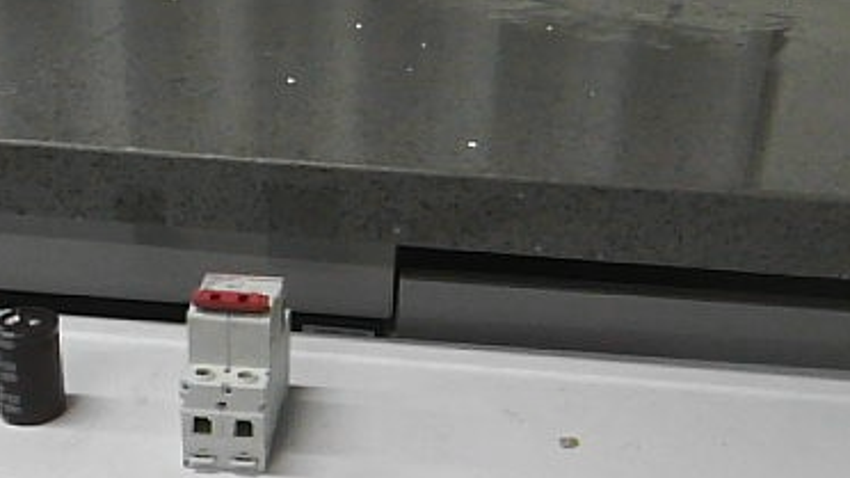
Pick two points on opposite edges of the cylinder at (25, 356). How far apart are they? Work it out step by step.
True size ≈ 5.3 cm
Opposite edges: (21, 307), (31, 423)
Apparent size = √((31 − 21)² + (423 − 307)²) = 116 px
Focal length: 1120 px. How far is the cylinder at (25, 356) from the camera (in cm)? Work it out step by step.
Depth = focal length × true size / apparent size = 1120 × 5.3 / 116 = 51.2 cm
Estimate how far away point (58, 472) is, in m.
0.48
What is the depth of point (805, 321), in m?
0.58
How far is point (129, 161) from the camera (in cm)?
56.5
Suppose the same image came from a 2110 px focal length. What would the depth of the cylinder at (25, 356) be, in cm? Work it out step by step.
Depth = focal length × true size / apparent size = 2110 × 5.3 / 116 = 96.4 cm
